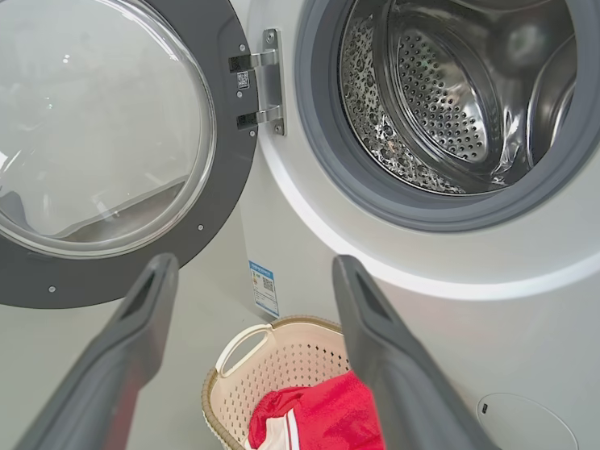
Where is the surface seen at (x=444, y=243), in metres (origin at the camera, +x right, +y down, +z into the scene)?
(0.169, 0.022, 0.503)

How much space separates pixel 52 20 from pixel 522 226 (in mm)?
508

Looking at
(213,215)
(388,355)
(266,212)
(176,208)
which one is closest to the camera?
(388,355)

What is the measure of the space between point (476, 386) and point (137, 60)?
0.564 metres

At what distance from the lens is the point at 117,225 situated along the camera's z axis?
44.0 cm

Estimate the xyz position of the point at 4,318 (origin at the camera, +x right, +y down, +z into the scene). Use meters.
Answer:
(-0.726, 0.225, 0.850)

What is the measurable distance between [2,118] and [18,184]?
0.212ft

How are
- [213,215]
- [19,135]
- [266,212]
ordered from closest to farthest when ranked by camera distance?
[19,135]
[213,215]
[266,212]

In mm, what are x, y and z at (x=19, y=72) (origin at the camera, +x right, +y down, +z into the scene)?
(-272, -150, 356)

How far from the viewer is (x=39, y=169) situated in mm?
380

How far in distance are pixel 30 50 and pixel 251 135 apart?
288mm

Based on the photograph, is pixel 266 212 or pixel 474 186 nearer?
pixel 474 186

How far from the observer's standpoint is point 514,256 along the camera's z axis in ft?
1.489

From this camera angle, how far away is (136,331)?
81 mm

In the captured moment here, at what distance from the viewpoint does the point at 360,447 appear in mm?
501

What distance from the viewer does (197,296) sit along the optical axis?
941mm

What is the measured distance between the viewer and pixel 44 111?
1.228 feet

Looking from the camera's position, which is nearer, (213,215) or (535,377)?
(535,377)

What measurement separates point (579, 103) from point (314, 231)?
34.2 centimetres

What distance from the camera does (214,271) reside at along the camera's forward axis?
1038 millimetres

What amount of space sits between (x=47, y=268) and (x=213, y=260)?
0.647 meters

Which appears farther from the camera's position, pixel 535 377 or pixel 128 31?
pixel 535 377

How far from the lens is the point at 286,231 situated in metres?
0.658
